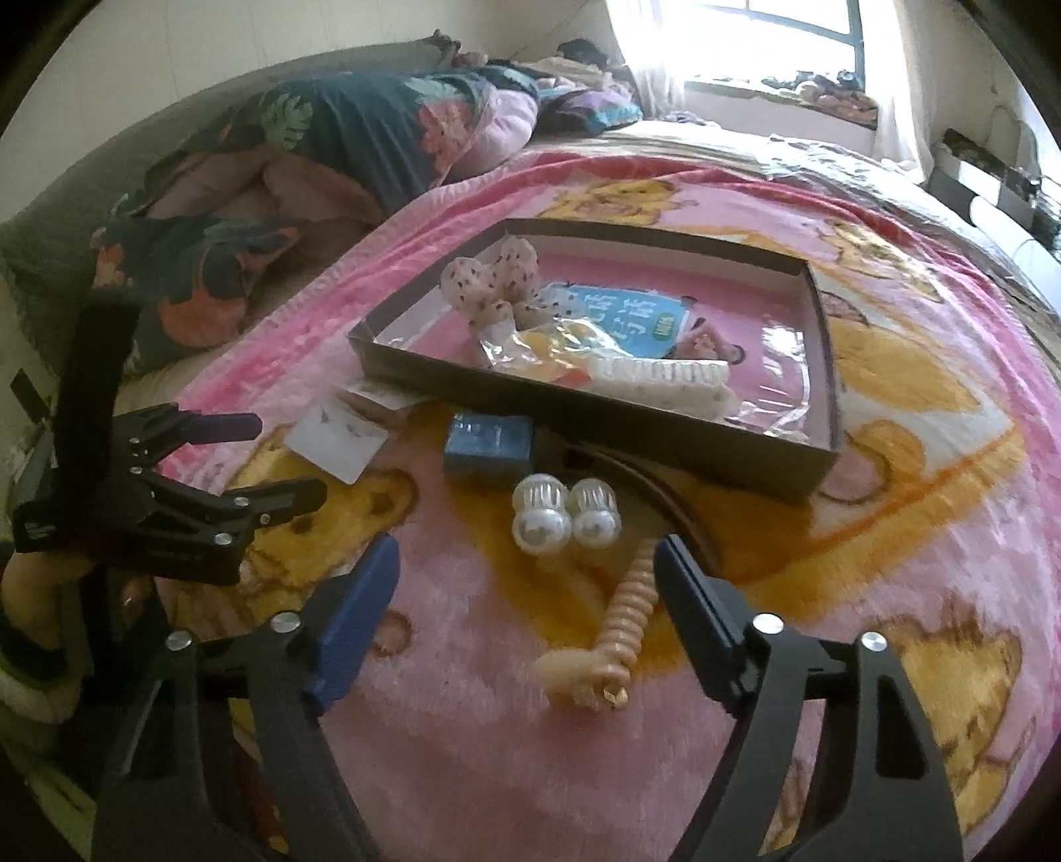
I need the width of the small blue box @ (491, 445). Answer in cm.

4.3 centimetres

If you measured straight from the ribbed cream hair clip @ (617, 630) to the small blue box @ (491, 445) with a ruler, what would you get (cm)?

10.1 centimetres

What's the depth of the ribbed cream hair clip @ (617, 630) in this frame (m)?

0.134 metres

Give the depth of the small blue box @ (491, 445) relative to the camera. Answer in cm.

19.2 centimetres

